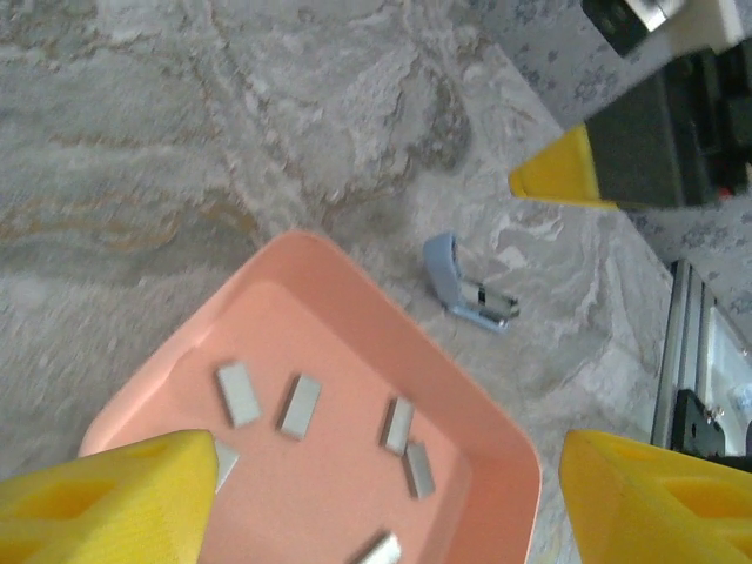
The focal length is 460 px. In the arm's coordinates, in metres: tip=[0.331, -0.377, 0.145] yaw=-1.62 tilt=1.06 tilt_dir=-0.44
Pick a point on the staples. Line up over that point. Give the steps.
Staples: pixel (300, 404)
Going straight down, the gripper lands at: (214, 489)
Offset right in the picture ≈ 0.031 m
Offset up in the picture ≈ 0.037 m
Picture right, in the arm's axes = (cos(yaw), sin(yaw)) = (cos(-1.62), sin(-1.62)) = (-0.049, -0.999)
Picture up, in the arm's axes = (-sin(yaw), cos(yaw)) = (0.999, -0.049)
Move = offset right * picture right + offset up * picture up = 0.031 * (-0.049, -0.999) + 0.037 * (0.999, -0.049) = (0.035, -0.033) m
Goal = tip + move = (0.331, -0.377) + (0.035, -0.033) = (0.366, -0.410) m
Distance to move = sqrt(0.035^2 + (-0.033)^2) = 0.048 m
Lined up to begin with (within 0.02 m)? 0.048 >= 0.02, so no
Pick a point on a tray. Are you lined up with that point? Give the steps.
Tray: pixel (340, 311)
Going straight down, the gripper lands at: (214, 489)
Offset right in the picture ≈ 0.043 m
Offset up in the picture ≈ 0.082 m
Picture right, in the arm's axes = (cos(yaw), sin(yaw)) = (cos(-1.62), sin(-1.62)) = (-0.049, -0.999)
Picture up, in the arm's axes = (-sin(yaw), cos(yaw)) = (0.999, -0.049)
Move = offset right * picture right + offset up * picture up = 0.043 * (-0.049, -0.999) + 0.082 * (0.999, -0.049) = (0.080, -0.047) m
Goal = tip + move = (0.331, -0.377) + (0.080, -0.047) = (0.411, -0.424) m
Distance to move = sqrt(0.080^2 + (-0.047)^2) = 0.093 m
Lined up (within 0.02 m)? 0.093 >= 0.02, so no
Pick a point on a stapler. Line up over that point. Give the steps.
Stapler: pixel (471, 287)
Going straight down, the gripper lands at: (214, 489)
Offset right in the picture ≈ 0.140 m
Offset up in the picture ≈ 0.126 m
Picture right, in the arm's axes = (cos(yaw), sin(yaw)) = (cos(-1.62), sin(-1.62)) = (-0.049, -0.999)
Picture up, in the arm's axes = (-sin(yaw), cos(yaw)) = (0.999, -0.049)
Move = offset right * picture right + offset up * picture up = 0.140 * (-0.049, -0.999) + 0.126 * (0.999, -0.049) = (0.119, -0.146) m
Goal = tip + move = (0.331, -0.377) + (0.119, -0.146) = (0.450, -0.523) m
Distance to move = sqrt(0.119^2 + (-0.146)^2) = 0.188 m
Lined up to begin with (within 0.02 m)? 0.188 >= 0.02, so no
